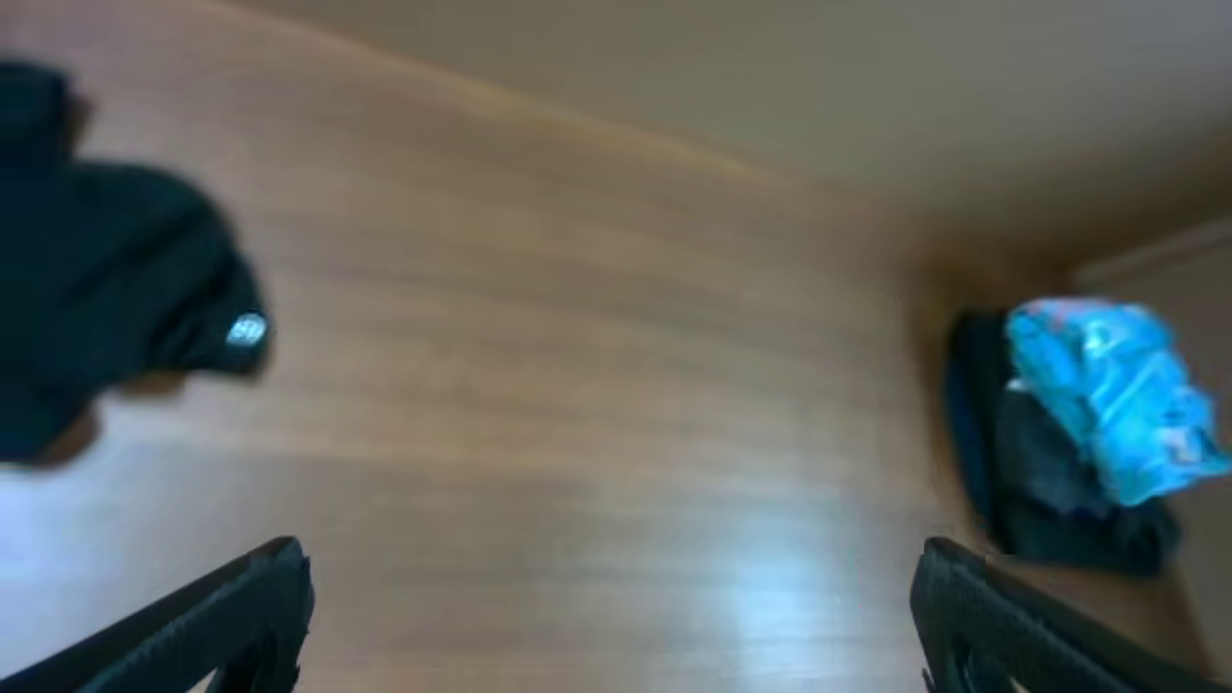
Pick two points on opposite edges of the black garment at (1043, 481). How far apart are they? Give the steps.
Real size ~ 28.4 cm
Edge pixels: (948, 369), (1121, 573)
Size in the image = sqrt((1121 - 948)**2 + (573 - 369)**2) = 267 px
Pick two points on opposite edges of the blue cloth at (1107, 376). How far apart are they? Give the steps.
Real size ~ 21.2 cm
Edge pixels: (1061, 298), (1173, 489)
Size in the image = sqrt((1173 - 1061)**2 + (489 - 298)**2) = 221 px
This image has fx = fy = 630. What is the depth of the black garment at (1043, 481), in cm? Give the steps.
Distance from the camera = focal length * real size / size in the image = 630 * 28.4 / 267 = 67.0 cm
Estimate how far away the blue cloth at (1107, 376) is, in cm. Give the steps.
Distance from the camera = focal length * real size / size in the image = 630 * 21.2 / 221 = 60.4 cm
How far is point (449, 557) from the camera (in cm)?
44.3
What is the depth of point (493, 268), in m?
0.54
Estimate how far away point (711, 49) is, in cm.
56.4
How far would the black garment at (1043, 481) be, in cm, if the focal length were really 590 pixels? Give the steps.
Distance from the camera = focal length * real size / size in the image = 590 * 28.4 / 267 = 62.8 cm
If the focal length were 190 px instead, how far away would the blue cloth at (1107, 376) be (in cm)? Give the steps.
Distance from the camera = focal length * real size / size in the image = 190 * 21.2 / 221 = 18.2 cm
